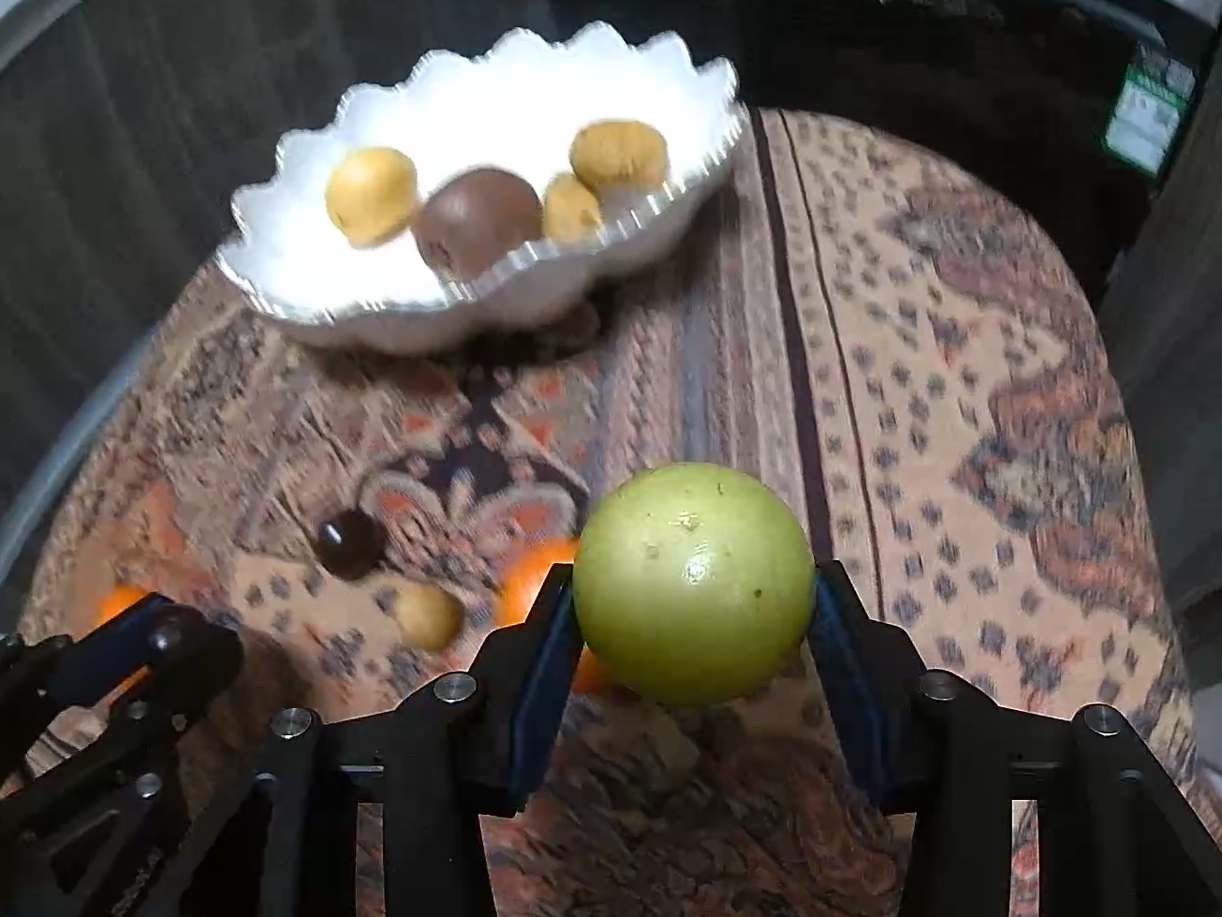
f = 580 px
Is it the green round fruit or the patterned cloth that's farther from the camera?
patterned cloth
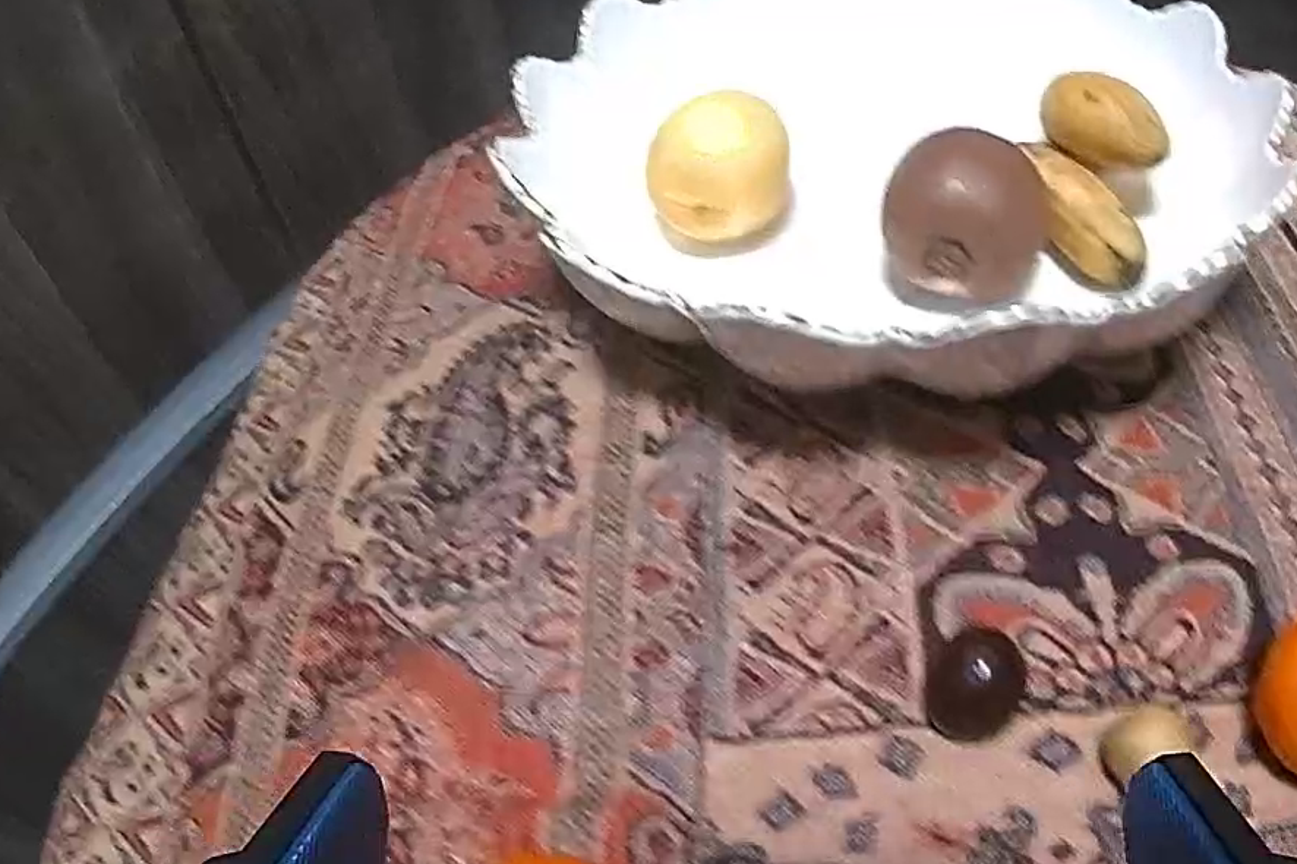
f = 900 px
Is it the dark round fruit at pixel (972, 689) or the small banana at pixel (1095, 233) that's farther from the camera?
small banana
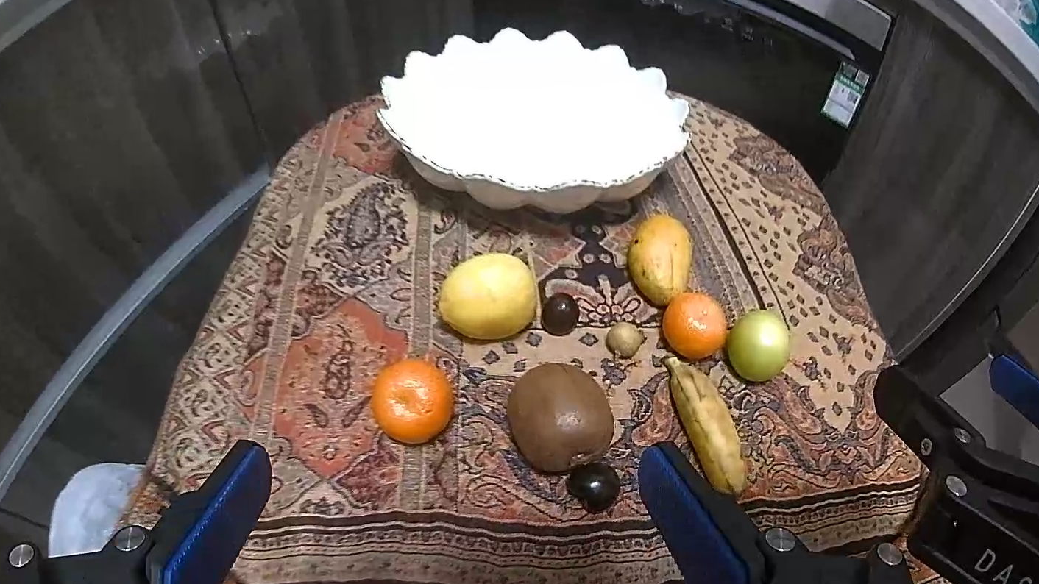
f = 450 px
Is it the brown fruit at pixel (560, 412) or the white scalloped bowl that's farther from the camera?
white scalloped bowl
